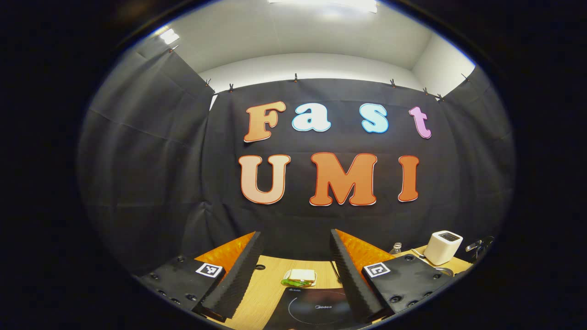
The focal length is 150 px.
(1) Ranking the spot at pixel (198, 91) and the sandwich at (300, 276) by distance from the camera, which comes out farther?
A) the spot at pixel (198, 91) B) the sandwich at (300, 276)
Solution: A
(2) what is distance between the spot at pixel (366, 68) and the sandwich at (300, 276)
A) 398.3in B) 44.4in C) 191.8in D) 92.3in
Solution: D
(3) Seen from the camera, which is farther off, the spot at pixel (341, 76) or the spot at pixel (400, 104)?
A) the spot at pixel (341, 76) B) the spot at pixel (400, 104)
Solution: A
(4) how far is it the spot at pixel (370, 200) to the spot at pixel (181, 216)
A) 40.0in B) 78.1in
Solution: A
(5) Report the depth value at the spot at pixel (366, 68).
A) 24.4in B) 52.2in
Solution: B
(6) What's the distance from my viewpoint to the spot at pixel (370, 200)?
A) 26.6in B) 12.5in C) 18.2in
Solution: A
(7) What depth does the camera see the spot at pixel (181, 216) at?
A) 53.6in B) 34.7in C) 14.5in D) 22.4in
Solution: D
